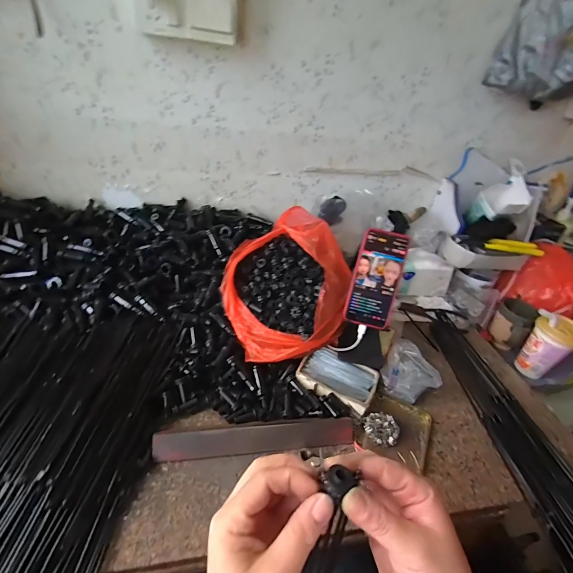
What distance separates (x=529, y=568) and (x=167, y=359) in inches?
47.15

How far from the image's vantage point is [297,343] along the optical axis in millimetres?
545

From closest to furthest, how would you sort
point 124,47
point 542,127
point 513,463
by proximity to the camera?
point 513,463
point 124,47
point 542,127

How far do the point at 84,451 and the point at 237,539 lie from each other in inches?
11.77

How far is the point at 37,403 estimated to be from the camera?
434 millimetres

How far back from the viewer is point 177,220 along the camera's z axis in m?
0.744

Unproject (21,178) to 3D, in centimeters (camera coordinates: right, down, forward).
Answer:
(-57.2, -23.3, 70.2)

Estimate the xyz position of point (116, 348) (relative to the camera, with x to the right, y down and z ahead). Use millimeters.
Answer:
(-264, 97, 506)

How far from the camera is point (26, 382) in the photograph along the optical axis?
456 mm

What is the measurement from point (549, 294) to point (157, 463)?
0.906m

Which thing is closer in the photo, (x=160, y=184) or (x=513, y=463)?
(x=513, y=463)

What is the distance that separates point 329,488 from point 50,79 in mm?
806

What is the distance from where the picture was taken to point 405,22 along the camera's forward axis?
66.2 cm

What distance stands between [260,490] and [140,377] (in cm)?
34.0

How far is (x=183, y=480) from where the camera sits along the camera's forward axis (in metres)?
0.430

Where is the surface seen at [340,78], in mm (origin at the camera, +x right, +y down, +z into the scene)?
(114, -442, 693)

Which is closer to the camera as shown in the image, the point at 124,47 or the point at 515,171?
the point at 124,47

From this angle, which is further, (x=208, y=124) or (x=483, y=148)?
(x=483, y=148)

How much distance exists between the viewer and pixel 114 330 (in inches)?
20.80

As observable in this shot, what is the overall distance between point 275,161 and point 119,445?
2.122 ft

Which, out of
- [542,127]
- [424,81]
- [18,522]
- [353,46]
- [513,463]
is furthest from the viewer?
[542,127]

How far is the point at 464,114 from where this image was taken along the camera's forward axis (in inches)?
31.88

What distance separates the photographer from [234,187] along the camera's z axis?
31.56 inches
